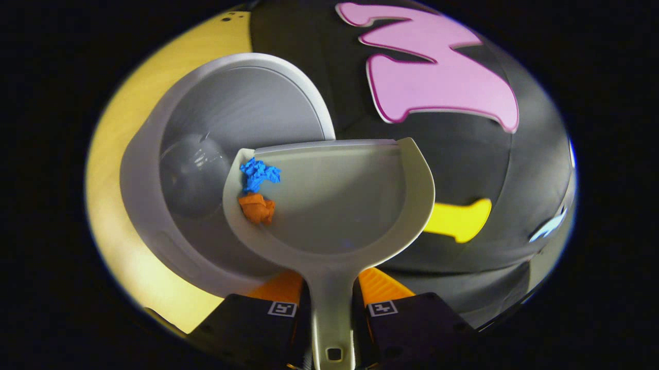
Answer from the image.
nearer item, the blue scrap @ (259, 174) vs pixel (449, 118): the blue scrap @ (259, 174)
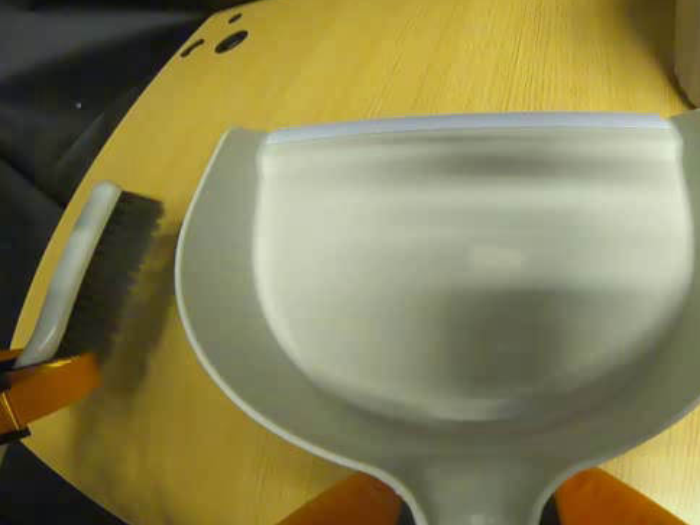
nearer item, the pale dustpan @ (476, 266) vs pixel (408, 32): the pale dustpan @ (476, 266)
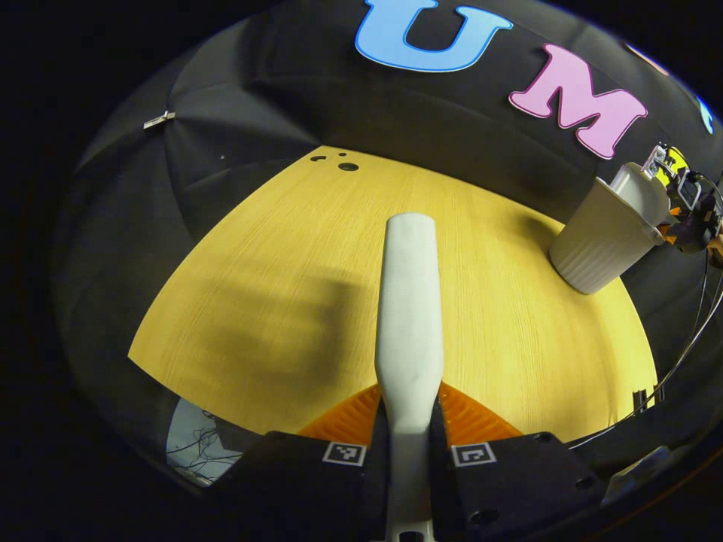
nearer item, the white ribbed garbage bin @ (599, 241) vs pixel (388, 301): pixel (388, 301)
